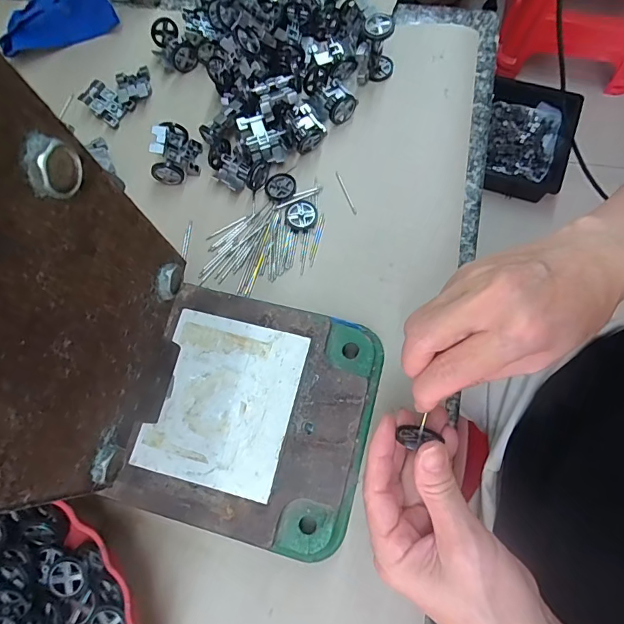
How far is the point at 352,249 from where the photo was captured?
0.356 meters

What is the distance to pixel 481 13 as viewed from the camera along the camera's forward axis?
16.36 inches

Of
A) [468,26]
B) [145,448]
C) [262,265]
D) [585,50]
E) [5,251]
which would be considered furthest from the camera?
[585,50]

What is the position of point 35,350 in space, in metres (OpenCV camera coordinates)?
(-0.057, 0.008, 0.086)

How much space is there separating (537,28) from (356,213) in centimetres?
108.8

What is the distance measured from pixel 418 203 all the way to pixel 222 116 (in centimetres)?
18.7

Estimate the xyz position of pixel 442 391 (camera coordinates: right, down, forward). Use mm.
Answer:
(66, 41, 215)

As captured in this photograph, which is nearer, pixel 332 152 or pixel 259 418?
pixel 259 418

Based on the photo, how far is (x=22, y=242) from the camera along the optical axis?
7.8 centimetres

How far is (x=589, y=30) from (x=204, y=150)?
1133 millimetres

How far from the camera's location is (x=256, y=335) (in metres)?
0.287

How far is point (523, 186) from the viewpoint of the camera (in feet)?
3.519

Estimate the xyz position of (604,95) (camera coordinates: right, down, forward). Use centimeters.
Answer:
(81.0, -59.8, 116.6)

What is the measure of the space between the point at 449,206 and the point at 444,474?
0.229 metres

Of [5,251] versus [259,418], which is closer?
[5,251]

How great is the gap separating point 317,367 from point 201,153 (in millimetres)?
238

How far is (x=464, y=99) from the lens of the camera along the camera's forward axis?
1.282 ft

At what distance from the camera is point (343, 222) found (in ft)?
1.195

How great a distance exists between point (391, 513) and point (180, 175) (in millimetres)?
318

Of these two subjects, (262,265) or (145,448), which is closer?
(145,448)

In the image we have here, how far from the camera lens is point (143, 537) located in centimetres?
30.2

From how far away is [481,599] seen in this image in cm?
20.1

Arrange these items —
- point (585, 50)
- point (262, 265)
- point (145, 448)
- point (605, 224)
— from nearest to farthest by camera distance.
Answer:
point (605, 224) → point (145, 448) → point (262, 265) → point (585, 50)
